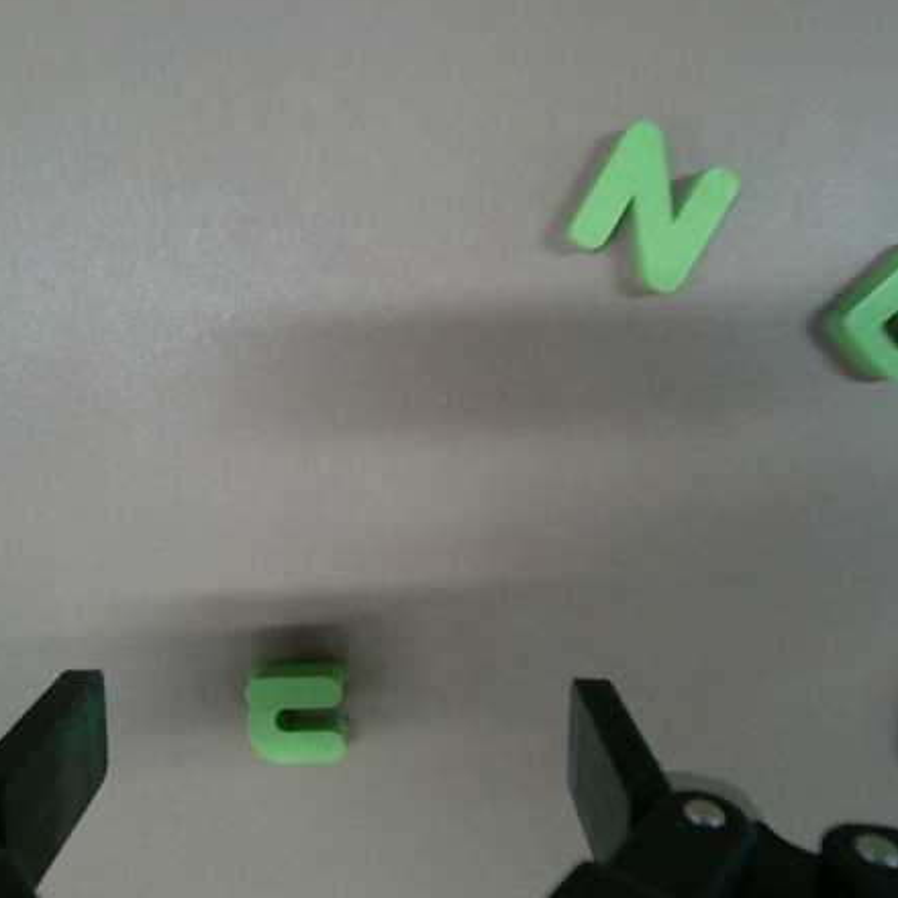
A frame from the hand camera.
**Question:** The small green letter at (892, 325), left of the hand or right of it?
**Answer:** right

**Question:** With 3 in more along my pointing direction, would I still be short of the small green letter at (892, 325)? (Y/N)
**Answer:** N

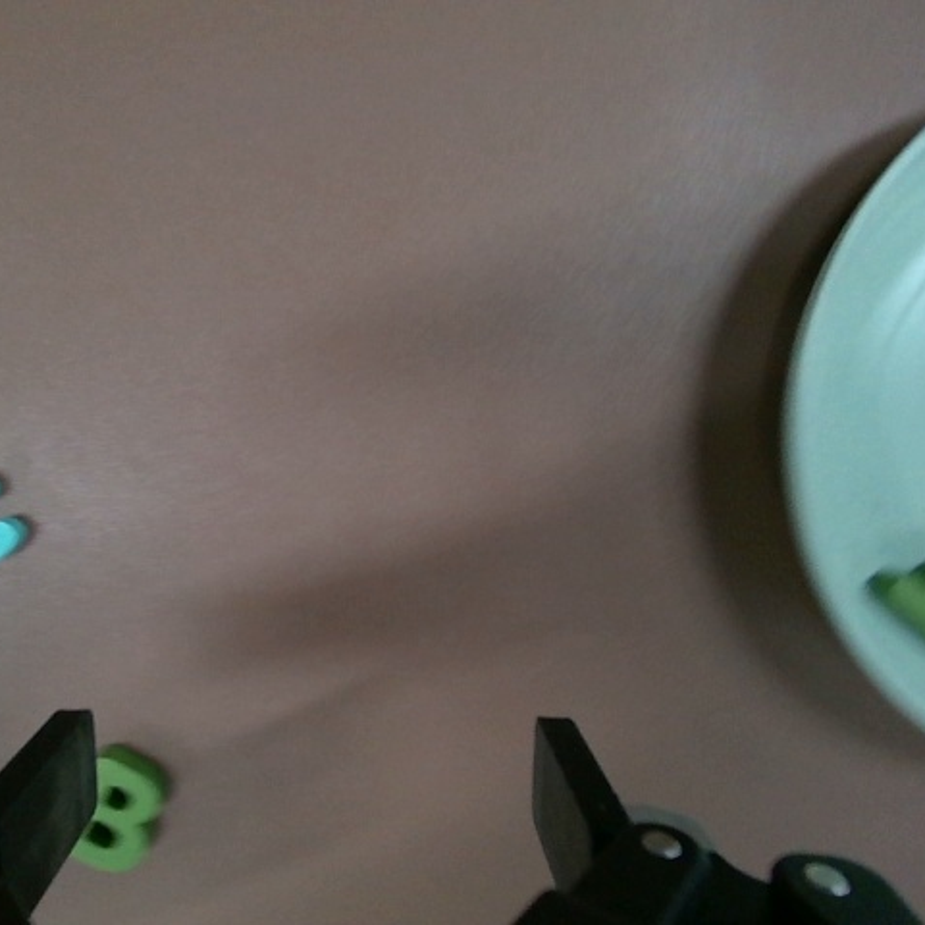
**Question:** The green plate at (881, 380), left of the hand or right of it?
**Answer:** right

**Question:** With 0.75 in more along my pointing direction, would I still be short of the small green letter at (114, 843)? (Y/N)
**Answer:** Y

